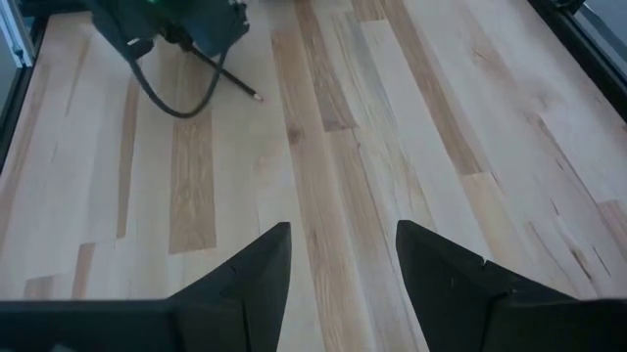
What is the Euclidean distance between the surface at x=205, y=81 and the surface at x=108, y=45? -> Around 17.0 cm.
What distance is the surface at x=422, y=196 from the camera at? -> Around 33.6 cm.
The surface at x=205, y=81 — depth? -> Around 41.7 cm.
